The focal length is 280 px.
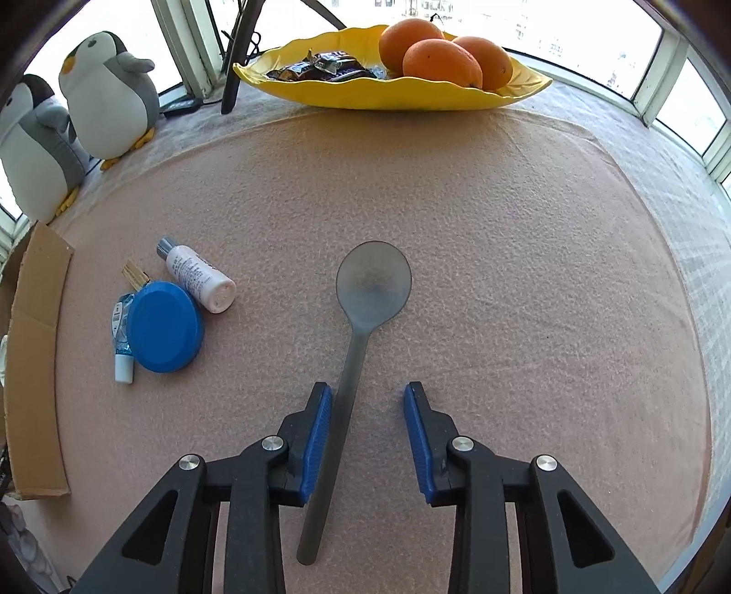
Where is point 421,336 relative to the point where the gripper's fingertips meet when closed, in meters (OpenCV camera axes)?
(0.025, -0.027, 0.004)

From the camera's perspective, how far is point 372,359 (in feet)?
0.427

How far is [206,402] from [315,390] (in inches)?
2.62

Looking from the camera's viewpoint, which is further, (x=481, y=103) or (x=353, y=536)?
(x=481, y=103)

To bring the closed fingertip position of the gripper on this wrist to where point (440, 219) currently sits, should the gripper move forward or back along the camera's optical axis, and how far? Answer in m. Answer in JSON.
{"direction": "forward", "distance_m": 0.026}

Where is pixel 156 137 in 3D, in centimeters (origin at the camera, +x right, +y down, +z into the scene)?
(-26.3, -22.5, 22.4)

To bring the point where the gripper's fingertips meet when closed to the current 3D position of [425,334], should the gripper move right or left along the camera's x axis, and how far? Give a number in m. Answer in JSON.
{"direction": "right", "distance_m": 0.027}

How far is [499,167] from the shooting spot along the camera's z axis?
17.3 centimetres

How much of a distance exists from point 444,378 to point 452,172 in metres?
0.136

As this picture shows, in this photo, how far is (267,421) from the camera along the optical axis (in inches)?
4.77

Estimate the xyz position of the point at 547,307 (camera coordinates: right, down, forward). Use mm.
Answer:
(102, -5, 136)

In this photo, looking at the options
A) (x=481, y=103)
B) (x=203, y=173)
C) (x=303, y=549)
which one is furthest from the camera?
(x=203, y=173)

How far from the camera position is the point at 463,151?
0.585 ft

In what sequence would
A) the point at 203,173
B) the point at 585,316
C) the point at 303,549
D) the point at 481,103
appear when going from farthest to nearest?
the point at 203,173
the point at 481,103
the point at 585,316
the point at 303,549

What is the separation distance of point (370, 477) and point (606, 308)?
0.568 feet

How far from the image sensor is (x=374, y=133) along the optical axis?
0.187 metres

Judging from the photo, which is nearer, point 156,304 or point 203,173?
point 156,304

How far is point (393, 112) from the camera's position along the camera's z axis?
0.198 meters

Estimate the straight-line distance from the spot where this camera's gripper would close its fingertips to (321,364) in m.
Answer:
0.026

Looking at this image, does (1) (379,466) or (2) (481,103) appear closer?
(1) (379,466)

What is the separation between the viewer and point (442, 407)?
12.2 cm

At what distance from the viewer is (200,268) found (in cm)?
12.9

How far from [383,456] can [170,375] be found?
0.122m

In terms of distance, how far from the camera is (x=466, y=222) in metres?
0.155

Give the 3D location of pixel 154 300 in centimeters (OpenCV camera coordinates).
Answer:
(-11.2, -0.8, 11.8)

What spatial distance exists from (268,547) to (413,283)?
12.8cm

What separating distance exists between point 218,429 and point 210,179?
7.13 inches
